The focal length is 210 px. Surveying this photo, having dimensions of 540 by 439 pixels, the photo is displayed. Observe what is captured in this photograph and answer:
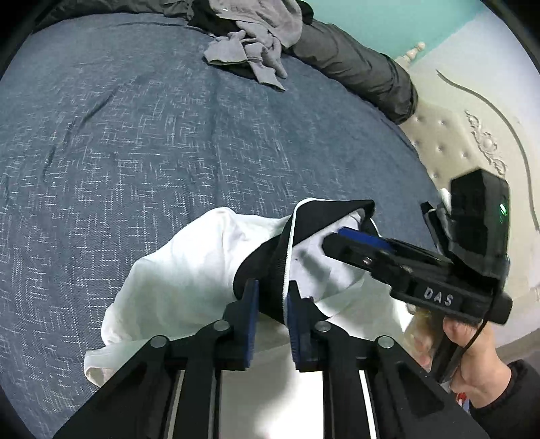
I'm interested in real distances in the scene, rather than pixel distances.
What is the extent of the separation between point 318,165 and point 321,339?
266 millimetres

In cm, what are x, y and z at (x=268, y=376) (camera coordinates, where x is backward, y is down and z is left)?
(-13.3, 11.5, 0.2)

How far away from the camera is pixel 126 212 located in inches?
5.05

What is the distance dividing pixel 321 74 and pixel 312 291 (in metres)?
0.775

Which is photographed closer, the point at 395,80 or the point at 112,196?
the point at 112,196

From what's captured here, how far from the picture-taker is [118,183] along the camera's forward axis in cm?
13.1

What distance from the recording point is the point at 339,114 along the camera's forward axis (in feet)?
1.570

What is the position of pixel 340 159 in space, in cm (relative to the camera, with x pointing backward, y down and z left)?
(-34.5, -12.6, -12.6)

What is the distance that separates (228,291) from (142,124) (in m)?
0.182

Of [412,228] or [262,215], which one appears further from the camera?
[412,228]

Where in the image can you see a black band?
(270, 270)

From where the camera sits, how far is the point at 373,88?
2.223ft

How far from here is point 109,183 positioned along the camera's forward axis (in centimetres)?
12.6

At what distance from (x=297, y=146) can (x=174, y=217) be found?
8.24 inches

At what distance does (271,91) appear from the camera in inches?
13.16

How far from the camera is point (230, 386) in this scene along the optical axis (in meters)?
0.118

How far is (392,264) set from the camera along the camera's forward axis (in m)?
0.113

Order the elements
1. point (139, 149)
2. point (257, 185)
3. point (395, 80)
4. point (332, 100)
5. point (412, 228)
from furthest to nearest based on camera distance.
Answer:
point (395, 80), point (332, 100), point (412, 228), point (257, 185), point (139, 149)
